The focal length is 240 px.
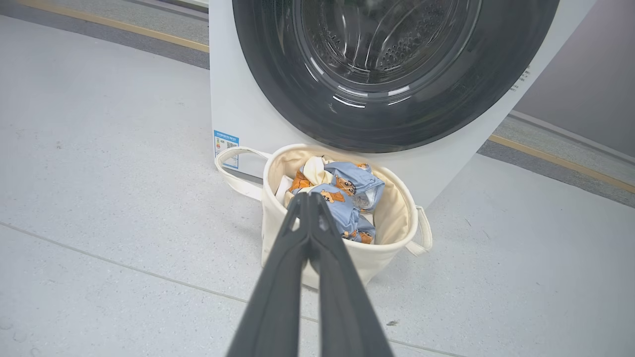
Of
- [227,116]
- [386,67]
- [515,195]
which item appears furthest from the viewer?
[515,195]

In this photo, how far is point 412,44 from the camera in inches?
16.74

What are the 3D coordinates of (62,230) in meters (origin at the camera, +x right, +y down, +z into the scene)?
(-0.545, 0.123, 0.496)

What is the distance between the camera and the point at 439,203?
0.84 metres

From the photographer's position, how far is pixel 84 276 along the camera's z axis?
1.464 ft

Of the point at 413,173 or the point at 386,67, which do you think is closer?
the point at 386,67

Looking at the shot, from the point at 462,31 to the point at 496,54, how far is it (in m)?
0.06

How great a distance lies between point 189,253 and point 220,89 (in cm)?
36.7

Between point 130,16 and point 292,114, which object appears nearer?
point 292,114

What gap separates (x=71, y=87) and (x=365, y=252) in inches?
46.25

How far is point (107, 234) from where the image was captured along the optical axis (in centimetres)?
51.6

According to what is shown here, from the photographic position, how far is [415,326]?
524 millimetres

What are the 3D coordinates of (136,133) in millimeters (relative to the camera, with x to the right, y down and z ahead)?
(-576, -127, 764)

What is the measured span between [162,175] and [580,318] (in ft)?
4.05

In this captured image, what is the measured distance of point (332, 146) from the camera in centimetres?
53.6

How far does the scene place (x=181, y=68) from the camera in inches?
44.59

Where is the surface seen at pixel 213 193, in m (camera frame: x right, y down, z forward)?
(-0.280, 0.055, 0.663)

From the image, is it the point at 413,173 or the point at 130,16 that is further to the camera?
the point at 130,16

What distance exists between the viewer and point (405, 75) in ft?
1.50

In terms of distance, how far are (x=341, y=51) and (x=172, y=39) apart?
99.8cm

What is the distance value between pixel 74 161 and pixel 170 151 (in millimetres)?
239

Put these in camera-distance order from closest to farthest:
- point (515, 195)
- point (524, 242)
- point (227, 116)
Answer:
point (227, 116), point (524, 242), point (515, 195)

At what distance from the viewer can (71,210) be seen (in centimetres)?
53.4
